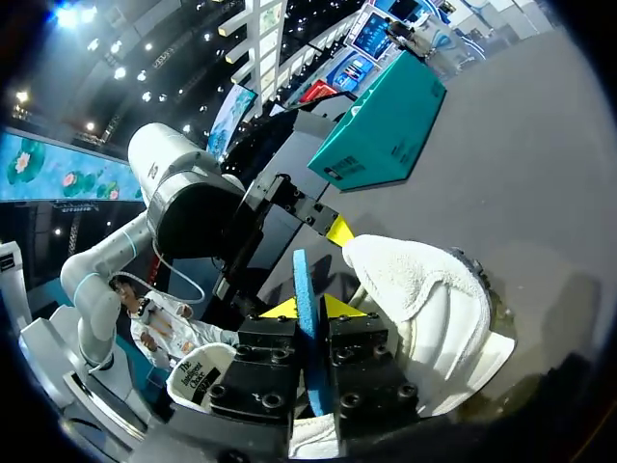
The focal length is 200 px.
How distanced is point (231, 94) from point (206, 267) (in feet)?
20.813

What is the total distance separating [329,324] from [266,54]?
27.709ft

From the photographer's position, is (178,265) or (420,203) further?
(178,265)

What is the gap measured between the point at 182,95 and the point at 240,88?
7.274 feet

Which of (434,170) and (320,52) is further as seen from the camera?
(320,52)

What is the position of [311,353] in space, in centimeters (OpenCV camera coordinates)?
(-0.1, 6.0, 8.0)

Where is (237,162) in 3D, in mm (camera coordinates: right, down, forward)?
(-996, -796, 2495)

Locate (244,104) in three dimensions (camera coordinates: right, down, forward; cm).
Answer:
(-241.4, -415.0, 604.7)

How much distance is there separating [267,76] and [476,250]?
8.481 m

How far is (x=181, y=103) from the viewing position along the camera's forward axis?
4.535m

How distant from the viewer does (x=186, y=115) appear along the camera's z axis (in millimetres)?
5011

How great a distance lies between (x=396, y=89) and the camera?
1.013ft

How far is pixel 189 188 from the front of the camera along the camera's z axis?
120mm

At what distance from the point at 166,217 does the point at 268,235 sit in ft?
8.172

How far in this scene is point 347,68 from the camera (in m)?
6.036

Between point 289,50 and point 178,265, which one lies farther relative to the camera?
point 289,50

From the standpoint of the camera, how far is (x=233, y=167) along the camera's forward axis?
2495mm

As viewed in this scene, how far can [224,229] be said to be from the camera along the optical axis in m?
0.170

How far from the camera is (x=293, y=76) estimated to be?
6483 millimetres

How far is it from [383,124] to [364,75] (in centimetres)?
787.6

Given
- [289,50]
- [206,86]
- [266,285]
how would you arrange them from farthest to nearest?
[289,50]
[206,86]
[266,285]

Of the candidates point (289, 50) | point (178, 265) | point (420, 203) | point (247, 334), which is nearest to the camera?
point (247, 334)

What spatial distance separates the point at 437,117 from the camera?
0.331 meters
